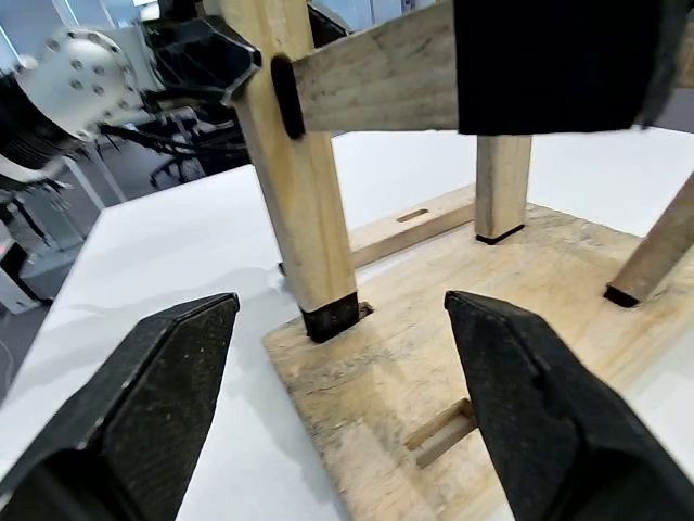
Find the distance between pixel (194, 377) and the camera.
~7.4 centimeters
Which one is closer to the lens, pixel (675, 355) or pixel (330, 47), in this image?
Pixel (330, 47)
How far does pixel (444, 464) lie from the point of view of this shot?
~13.5 centimeters
i need the depth for pixel (380, 385)
~17.5 centimeters
